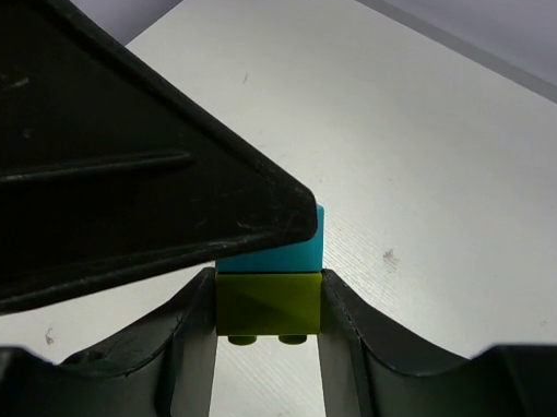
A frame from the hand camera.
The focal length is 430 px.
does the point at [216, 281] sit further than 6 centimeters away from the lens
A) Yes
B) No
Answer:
A
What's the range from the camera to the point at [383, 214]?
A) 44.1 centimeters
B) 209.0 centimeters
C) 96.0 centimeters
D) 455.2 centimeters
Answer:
A
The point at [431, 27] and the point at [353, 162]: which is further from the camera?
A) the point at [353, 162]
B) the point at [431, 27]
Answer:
B
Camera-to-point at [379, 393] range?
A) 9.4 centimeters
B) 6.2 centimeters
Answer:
B
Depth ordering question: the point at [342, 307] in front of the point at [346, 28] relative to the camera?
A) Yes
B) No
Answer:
A
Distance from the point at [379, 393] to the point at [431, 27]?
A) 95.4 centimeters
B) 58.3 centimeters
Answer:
B
